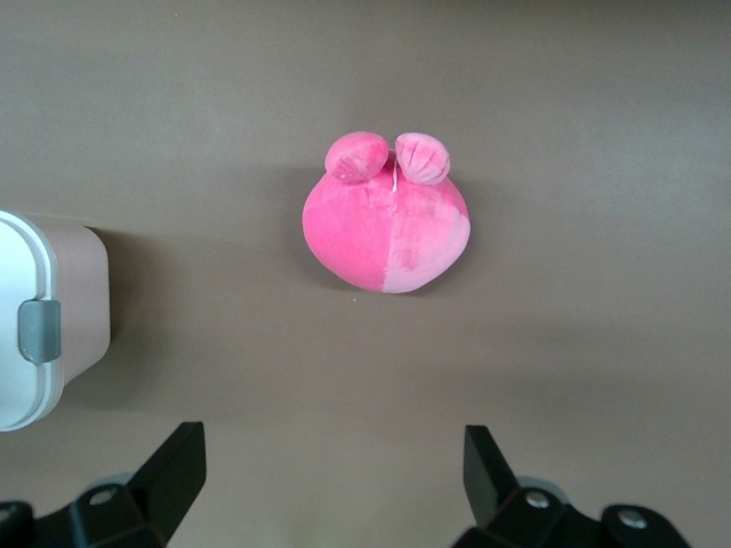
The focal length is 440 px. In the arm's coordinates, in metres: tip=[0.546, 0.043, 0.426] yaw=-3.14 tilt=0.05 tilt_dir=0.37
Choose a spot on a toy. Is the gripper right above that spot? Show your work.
Toy: at (384, 217)
Where the gripper would land: (370, 289)
Error right in the picture ≈ 0.016 m
Error up in the picture ≈ 0.079 m
Picture right, in the arm's axes = (cos(yaw), sin(yaw)) = (cos(-3.14), sin(-3.14)) = (-1.000, -0.002)
Picture up, in the arm's axes = (-sin(yaw), cos(yaw)) = (0.002, -1.000)
Move = error right * picture right + error up * picture up = 0.016 * (-1.000, -0.002) + 0.079 * (0.002, -1.000) = (-0.016, -0.079) m
Goal = tip + move = (0.546, 0.043) + (-0.016, -0.079) = (0.530, -0.036) m
Distance to move = sqrt((-0.016)^2 + (-0.079)^2) = 0.081 m
Lined up (within 0.02 m)? 0.081 >= 0.02, so no
